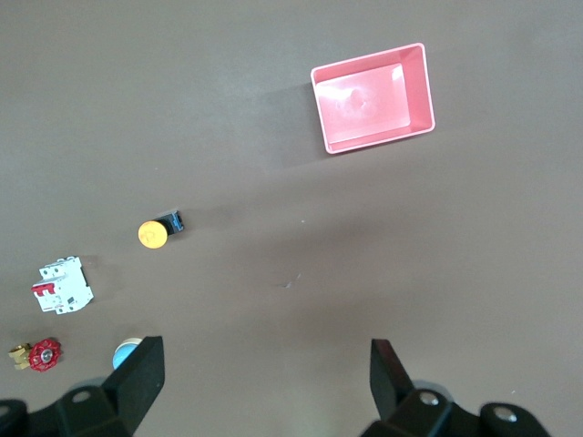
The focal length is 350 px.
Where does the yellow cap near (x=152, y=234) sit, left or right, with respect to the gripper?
left
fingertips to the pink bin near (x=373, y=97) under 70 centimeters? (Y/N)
Y
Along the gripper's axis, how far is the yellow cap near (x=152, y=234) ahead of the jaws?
That'd be 12.2 inches.
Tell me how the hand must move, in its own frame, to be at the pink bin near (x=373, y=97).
Go 5.1 inches to the right, 7.7 inches up and 14.6 inches forward.
